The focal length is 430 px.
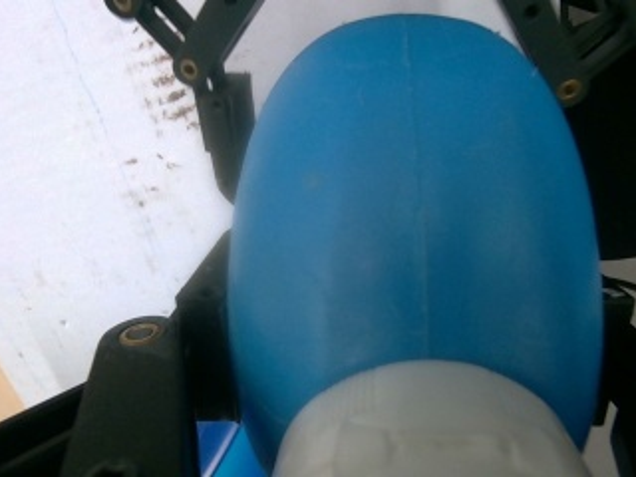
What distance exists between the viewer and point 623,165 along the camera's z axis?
36.7cm

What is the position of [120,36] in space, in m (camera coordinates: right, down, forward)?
(-0.127, -0.130, 0.284)

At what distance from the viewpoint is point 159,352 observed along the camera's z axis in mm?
70

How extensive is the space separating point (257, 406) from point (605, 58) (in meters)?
0.10

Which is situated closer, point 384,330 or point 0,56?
point 384,330

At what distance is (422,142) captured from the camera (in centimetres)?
6.6

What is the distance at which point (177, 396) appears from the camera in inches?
2.41

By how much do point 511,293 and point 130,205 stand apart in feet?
1.05

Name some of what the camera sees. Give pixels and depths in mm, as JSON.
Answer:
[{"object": "blue bottle", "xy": [412, 229], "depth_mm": 65}, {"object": "grey cap", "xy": [432, 422], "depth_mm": 52}]

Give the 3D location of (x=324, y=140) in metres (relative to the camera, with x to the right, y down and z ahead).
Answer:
(0.001, -0.016, 0.069)

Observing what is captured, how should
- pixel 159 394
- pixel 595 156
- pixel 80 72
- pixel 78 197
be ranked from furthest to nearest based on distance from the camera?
pixel 595 156 > pixel 78 197 > pixel 80 72 > pixel 159 394

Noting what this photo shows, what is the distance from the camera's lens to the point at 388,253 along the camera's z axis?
0.07 m

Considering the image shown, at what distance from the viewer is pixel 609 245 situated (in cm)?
41.2

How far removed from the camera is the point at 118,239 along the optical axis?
34.6cm

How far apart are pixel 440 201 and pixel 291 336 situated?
3.1 centimetres

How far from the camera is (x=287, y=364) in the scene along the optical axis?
0.07 m

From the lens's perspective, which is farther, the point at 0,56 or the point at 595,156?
the point at 595,156
